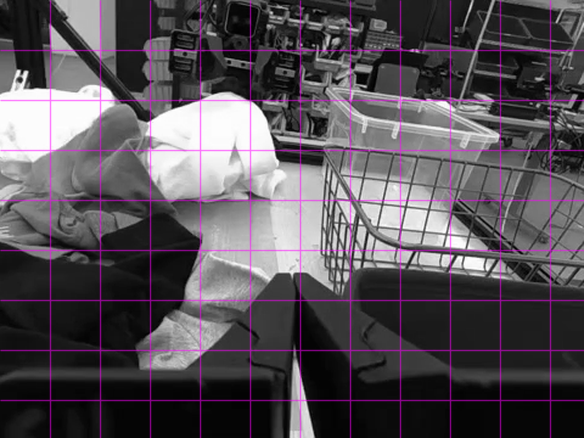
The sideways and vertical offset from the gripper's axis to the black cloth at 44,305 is 14.4 centimeters left and 8.3 centimeters down.
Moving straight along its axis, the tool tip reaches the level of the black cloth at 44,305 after 12.0 centimeters.
